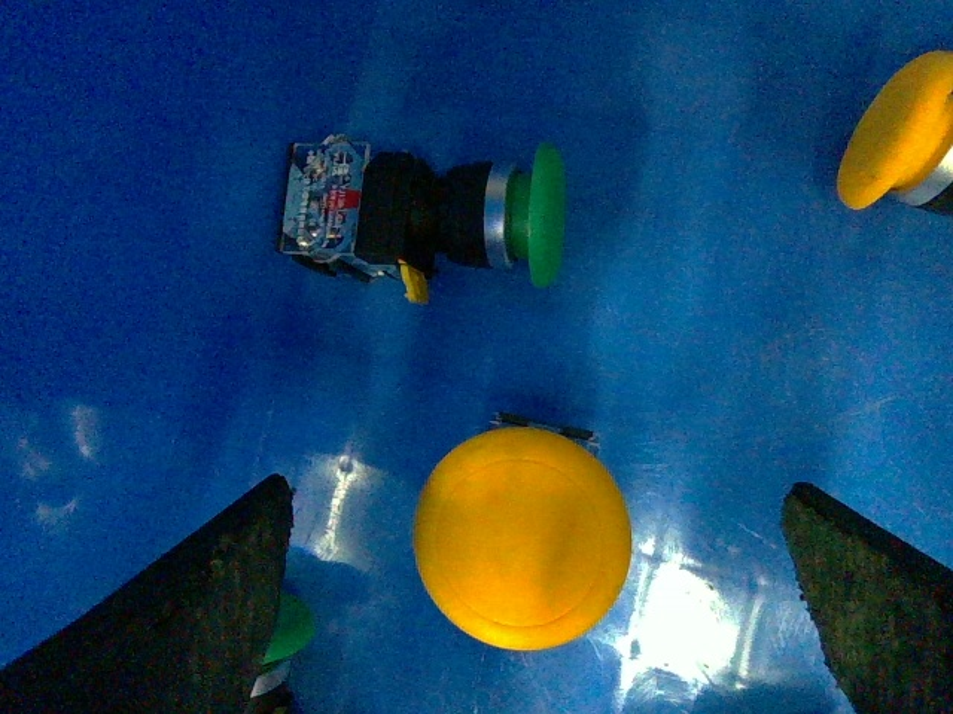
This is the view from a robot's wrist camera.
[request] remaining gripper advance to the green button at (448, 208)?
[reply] 7.3 cm
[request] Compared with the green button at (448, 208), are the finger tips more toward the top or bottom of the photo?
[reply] bottom
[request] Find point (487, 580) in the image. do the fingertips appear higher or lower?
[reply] higher
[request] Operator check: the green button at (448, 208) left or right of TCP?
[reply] left
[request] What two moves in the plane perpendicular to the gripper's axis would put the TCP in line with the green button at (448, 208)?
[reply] left 1.5 cm, then up 2.9 cm
